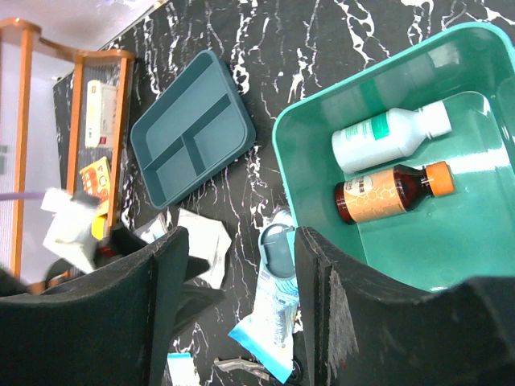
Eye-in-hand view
Would the NumPy slice img[:, img.shape[1] // 2:] include the orange cap seen at column 438, row 173?
A) no
B) yes

B) yes

In a smallest-to-largest lineup, would putting the orange cap seen at column 438, row 173 after the white bottle seen at column 390, row 136 be a mistake?
A) no
B) yes

B) yes

Is it true that the white bottle seen at column 390, row 136 is anywhere but the right half of the image?
A) no
B) yes

A) no

